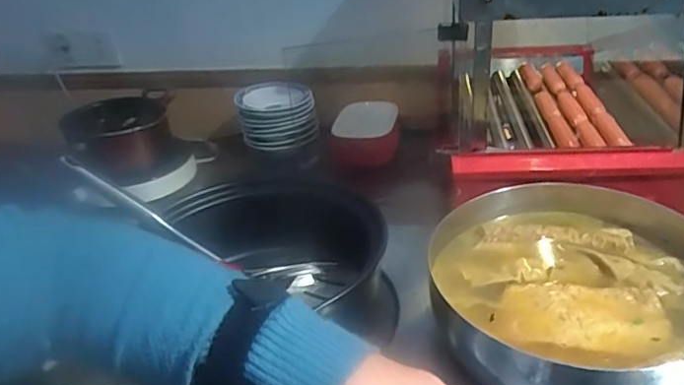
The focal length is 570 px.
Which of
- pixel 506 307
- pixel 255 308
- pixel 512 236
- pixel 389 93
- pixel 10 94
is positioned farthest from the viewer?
pixel 10 94

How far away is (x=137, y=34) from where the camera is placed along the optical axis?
51.47 inches

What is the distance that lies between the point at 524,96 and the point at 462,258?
534mm

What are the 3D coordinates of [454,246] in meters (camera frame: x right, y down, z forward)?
(0.131, 0.063, 0.648)

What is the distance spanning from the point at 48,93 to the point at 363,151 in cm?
79.3

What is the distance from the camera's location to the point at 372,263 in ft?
1.900

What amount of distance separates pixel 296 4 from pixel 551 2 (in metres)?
0.608

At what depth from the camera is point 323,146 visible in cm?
127.3

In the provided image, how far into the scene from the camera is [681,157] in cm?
70.1

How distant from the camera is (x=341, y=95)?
1270 millimetres

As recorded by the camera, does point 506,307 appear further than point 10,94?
No

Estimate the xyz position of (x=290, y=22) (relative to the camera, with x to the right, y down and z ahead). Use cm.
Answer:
(-10.7, -36.0, 121.9)

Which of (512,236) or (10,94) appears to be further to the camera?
(10,94)

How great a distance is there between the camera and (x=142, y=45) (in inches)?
52.91

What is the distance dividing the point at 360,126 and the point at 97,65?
0.699m

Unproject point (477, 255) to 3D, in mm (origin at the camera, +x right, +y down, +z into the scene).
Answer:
(156, 72, 639)

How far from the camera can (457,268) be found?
60.8cm

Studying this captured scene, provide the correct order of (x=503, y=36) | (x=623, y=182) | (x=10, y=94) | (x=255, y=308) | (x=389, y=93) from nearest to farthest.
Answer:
1. (x=255, y=308)
2. (x=623, y=182)
3. (x=503, y=36)
4. (x=389, y=93)
5. (x=10, y=94)

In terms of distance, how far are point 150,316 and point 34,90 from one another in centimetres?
131.9

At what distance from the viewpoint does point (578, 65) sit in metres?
1.112

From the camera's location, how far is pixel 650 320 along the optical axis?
0.517 metres

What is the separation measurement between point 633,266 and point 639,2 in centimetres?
31.0

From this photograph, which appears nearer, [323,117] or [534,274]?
[534,274]
